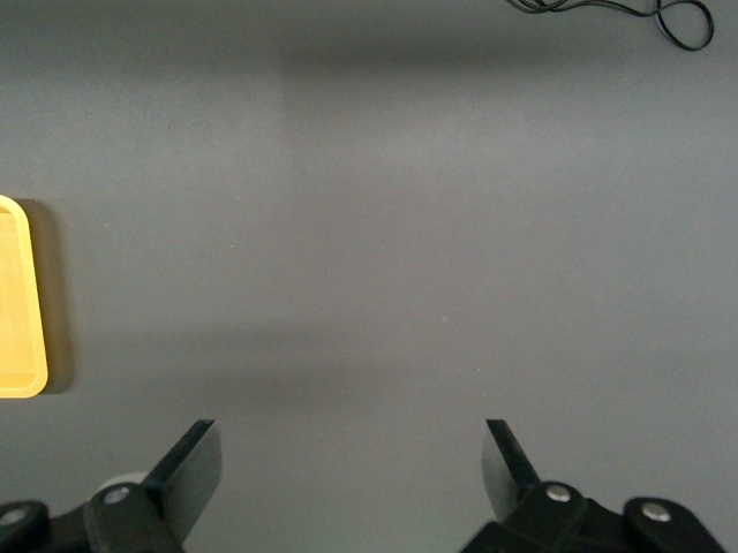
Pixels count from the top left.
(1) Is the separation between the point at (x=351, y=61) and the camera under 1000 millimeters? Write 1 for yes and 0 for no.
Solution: 1
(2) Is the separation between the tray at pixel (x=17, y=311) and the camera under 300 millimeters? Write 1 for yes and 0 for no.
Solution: 0
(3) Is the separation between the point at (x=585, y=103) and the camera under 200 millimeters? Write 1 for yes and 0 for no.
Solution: 0
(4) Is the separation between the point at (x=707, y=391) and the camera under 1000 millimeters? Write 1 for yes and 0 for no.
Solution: 1
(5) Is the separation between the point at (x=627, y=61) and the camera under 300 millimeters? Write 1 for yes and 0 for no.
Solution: 0
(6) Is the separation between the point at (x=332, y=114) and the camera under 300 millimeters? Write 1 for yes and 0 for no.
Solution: 0
